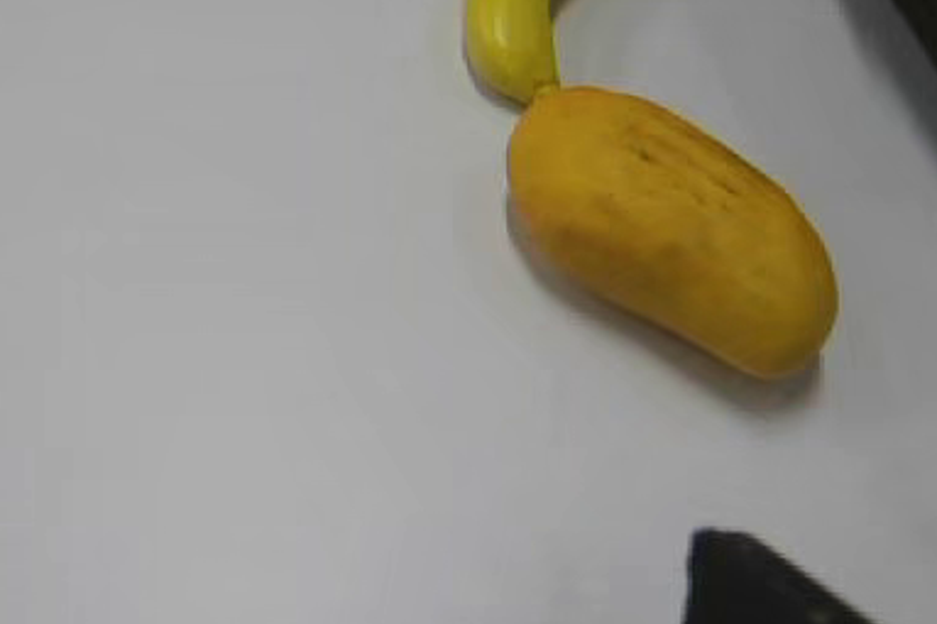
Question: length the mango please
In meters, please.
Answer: 0.109 m

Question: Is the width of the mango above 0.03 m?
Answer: yes

